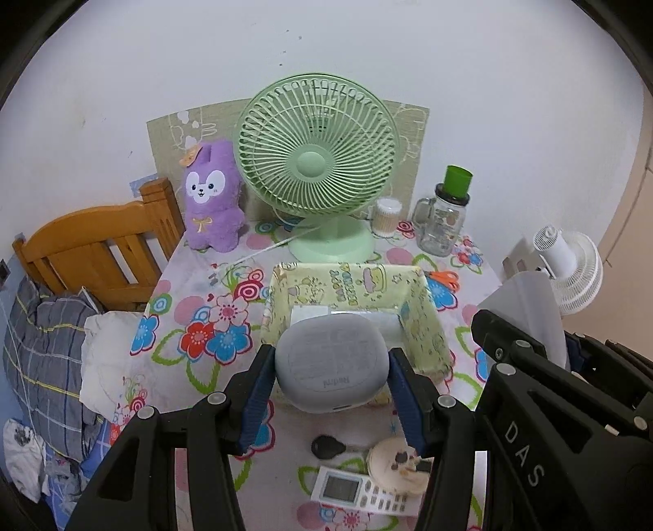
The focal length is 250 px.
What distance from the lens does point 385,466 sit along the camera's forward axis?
0.709 feet

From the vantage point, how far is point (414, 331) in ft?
1.02

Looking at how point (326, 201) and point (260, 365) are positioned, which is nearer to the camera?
point (260, 365)

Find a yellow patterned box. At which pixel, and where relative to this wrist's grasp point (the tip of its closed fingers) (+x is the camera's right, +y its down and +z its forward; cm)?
[347,282], offset (2.4, -3.9, 20.6)

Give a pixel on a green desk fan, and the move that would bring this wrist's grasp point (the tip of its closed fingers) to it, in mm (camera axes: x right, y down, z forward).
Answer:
[318, 163], offset (-12, -179, 143)

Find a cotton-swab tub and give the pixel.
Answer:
[387, 217]

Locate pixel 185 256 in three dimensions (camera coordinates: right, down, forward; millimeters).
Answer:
(-309, -62, 472)

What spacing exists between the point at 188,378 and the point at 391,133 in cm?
41.9

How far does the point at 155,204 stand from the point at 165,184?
5.1 centimetres

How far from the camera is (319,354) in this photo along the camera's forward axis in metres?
0.11

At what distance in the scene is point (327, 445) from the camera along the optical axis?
0.25 metres

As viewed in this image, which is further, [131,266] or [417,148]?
[131,266]

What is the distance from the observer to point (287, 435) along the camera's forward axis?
0.26 m

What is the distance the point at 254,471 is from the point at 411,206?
61.0 cm

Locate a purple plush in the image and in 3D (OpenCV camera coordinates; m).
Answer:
[212,196], at (-0.219, -0.167, 0.415)

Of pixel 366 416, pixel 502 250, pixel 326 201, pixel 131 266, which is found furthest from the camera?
pixel 502 250

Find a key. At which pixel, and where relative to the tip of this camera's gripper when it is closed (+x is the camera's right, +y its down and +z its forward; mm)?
(327,446), offset (-3, 152, 119)

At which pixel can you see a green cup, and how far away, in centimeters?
(458, 181), 38.4 centimeters

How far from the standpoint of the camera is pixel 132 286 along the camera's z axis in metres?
0.64

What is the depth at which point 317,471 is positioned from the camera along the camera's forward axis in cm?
23.0

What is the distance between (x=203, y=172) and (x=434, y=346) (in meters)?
0.48

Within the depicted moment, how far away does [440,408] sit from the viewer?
0.07 meters

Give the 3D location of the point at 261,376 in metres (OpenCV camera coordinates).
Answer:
(-0.027, 0.036, 0.092)
